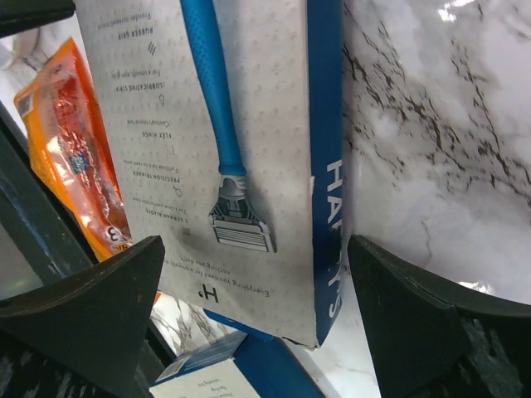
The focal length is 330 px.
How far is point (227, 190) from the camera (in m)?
0.13
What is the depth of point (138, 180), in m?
0.16
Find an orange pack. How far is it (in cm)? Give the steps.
Location: (58, 108)
Edges: (45, 63), (96, 256)
Size in pixels = √((96 - 45)² + (256 - 63)²) = 200 px
Actual size ≈ 13.6 cm
Depth = focal length · actual size / size in pixels = 330 · 13.6 / 200 = 22.4 cm
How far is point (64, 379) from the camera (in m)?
0.08
